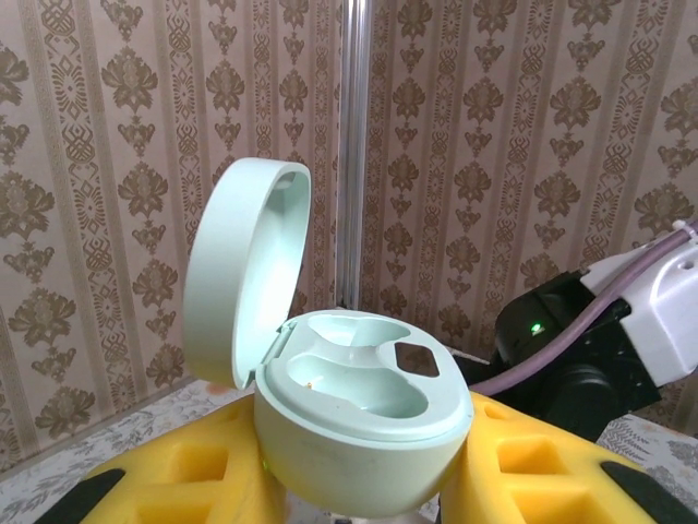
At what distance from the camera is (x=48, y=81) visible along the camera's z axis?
457 millimetres

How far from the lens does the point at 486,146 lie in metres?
0.716

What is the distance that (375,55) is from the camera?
31.45 inches

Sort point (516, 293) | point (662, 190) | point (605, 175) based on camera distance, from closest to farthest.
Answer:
point (662, 190), point (605, 175), point (516, 293)

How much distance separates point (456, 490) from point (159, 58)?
0.622 m

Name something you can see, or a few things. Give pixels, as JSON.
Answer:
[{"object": "pale mint charging case", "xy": [365, 409]}]

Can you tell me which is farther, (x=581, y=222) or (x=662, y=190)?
(x=581, y=222)

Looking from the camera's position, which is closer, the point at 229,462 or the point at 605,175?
the point at 229,462

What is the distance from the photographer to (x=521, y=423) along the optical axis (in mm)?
73

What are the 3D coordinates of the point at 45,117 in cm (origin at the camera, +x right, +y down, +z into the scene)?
(-33.8, -15.9, 46.1)

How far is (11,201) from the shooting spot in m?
0.455

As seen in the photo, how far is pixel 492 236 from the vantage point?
748mm

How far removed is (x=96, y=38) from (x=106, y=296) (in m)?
0.313

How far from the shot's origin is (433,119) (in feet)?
2.500

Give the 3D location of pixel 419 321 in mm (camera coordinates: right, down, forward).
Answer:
(140, 123, 891)

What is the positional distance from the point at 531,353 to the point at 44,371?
56.5 centimetres

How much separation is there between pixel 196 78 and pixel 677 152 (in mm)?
663

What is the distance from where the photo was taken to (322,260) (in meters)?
0.909
